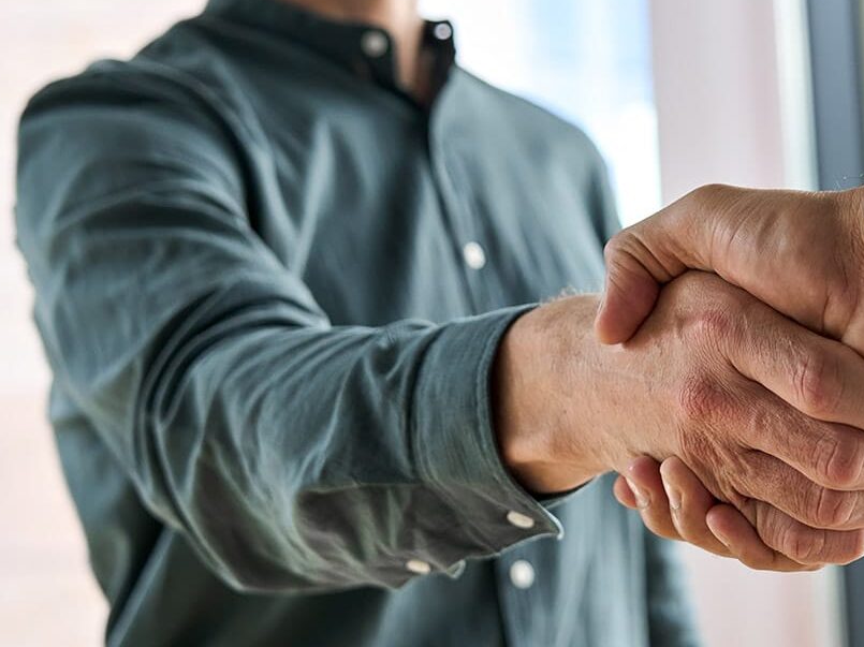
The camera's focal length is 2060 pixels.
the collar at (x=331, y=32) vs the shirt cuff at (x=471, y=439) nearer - the shirt cuff
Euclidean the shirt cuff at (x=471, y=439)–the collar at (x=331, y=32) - 40.6 cm
